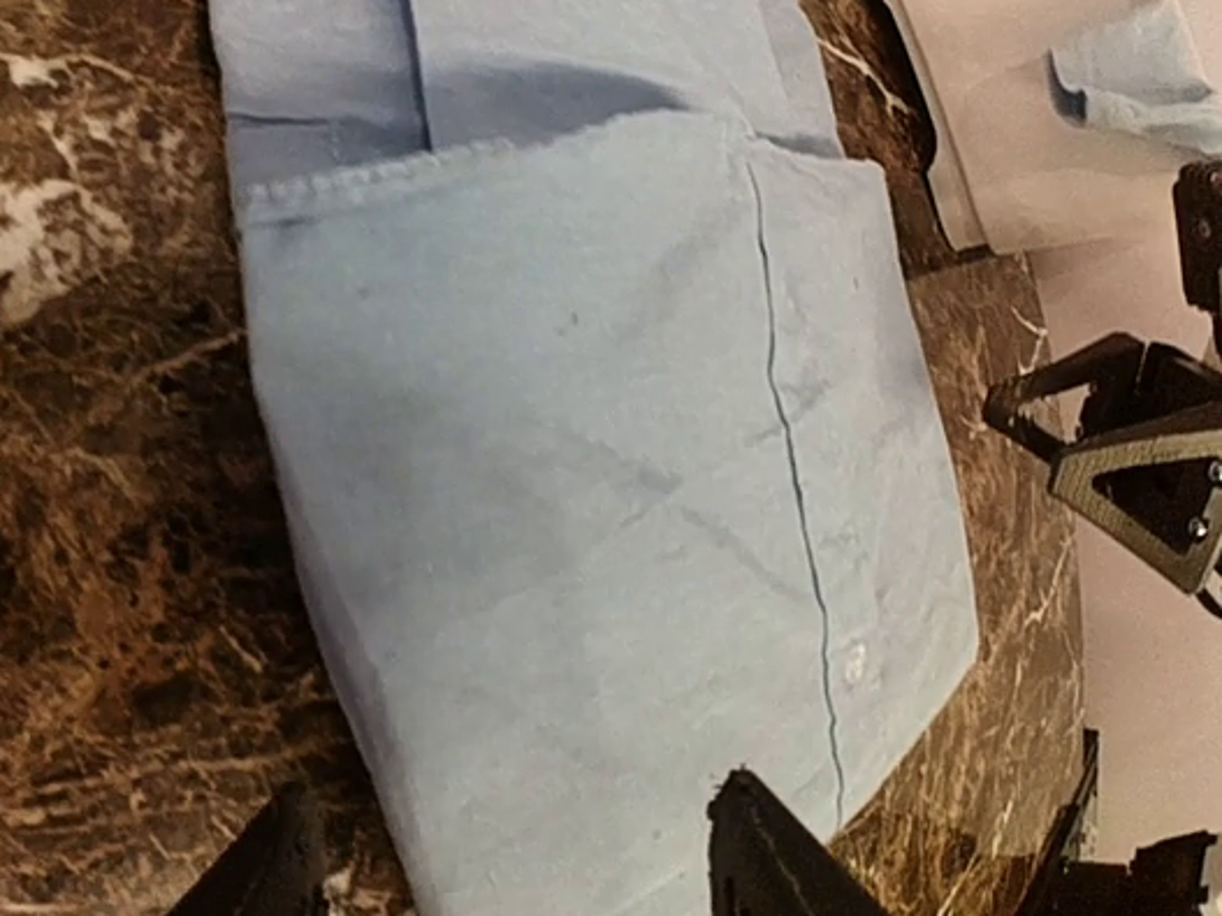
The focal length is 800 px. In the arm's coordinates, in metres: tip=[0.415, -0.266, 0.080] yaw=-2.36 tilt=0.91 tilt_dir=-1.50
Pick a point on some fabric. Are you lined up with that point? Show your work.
Fabric: at (592, 379)
Spot straight below the gripper: (377, 765)
Offset right in the picture ≈ 0.045 m
Offset up in the picture ≈ 0.069 m
Picture right, in the arm's axes = (cos(yaw), sin(yaw)) = (cos(-2.36), sin(-2.36)) = (-0.710, -0.704)
Picture up, in the arm's axes = (-sin(yaw), cos(yaw)) = (0.704, -0.710)
Move = offset right * picture right + offset up * picture up = 0.045 * (-0.710, -0.704) + 0.069 * (0.704, -0.710) = (0.017, -0.081) m
Goal = tip + move = (0.415, -0.266) + (0.017, -0.081) = (0.432, -0.347) m
Length of the move = sqrt(0.017^2 + (-0.081)^2) = 0.083 m
Lined up (within 0.02 m)? 0.083 >= 0.02, so no
